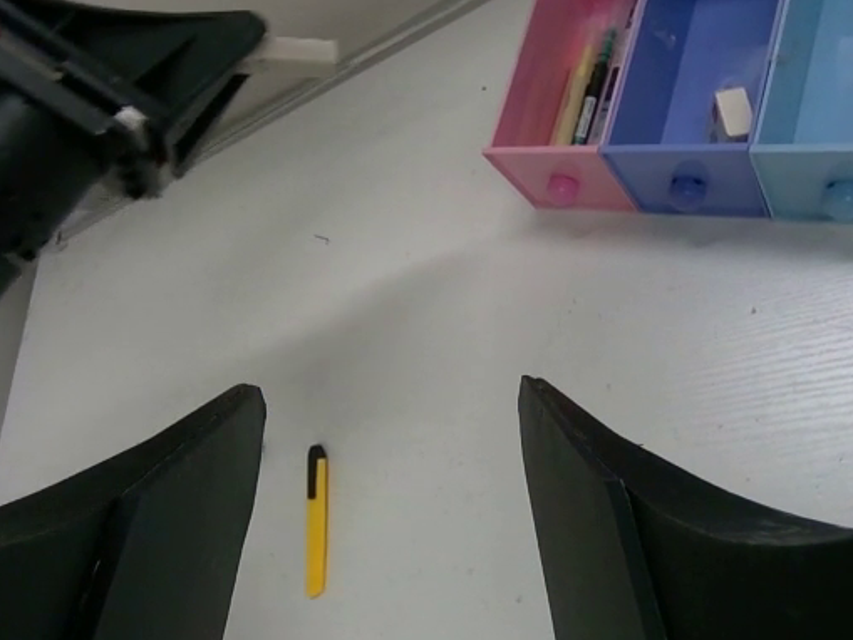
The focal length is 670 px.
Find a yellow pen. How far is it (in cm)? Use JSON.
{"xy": [315, 459], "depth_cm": 47.7}
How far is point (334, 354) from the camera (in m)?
0.514
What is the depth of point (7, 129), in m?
0.262
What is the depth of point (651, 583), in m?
0.068
